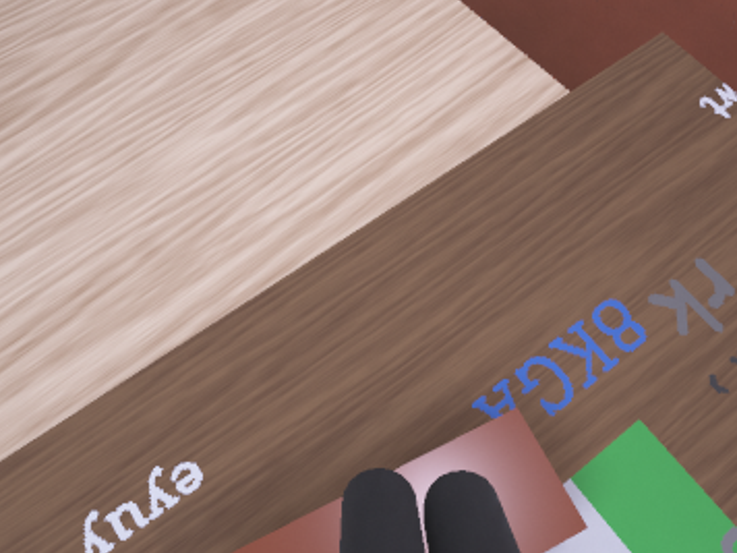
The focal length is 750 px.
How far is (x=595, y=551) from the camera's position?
302 millimetres

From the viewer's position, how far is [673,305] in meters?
0.34

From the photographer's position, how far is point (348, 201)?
35.8cm

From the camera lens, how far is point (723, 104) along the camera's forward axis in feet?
1.28

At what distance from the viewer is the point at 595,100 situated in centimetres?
38.7

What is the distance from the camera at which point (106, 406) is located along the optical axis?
31.3 cm

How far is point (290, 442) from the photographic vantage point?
31.2 centimetres

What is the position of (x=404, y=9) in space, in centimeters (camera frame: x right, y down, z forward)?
(2.0, -14.9, 40.8)

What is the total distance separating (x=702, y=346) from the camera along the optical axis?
1.104 ft

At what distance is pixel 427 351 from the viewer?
1.081 feet

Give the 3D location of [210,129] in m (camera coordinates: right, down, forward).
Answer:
(-0.080, -0.074, 0.370)
